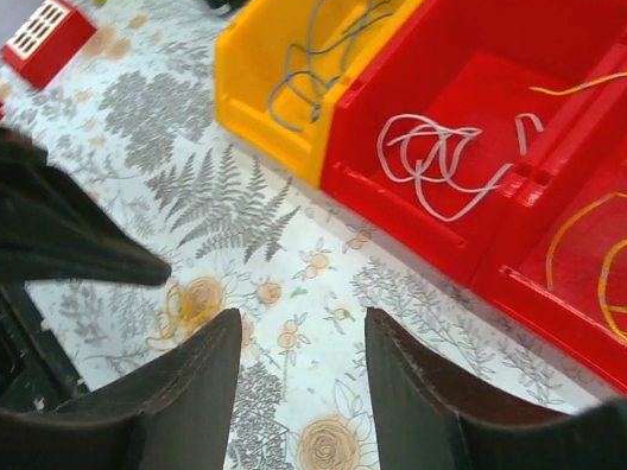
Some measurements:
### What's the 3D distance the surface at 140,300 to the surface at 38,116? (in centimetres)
~28.9 centimetres

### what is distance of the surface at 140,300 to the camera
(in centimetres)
~37.8 centimetres

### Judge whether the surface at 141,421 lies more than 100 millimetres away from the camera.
no

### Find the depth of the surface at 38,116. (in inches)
~20.6 inches

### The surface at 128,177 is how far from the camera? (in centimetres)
~43.7 centimetres

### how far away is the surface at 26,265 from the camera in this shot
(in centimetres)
~18.3 centimetres

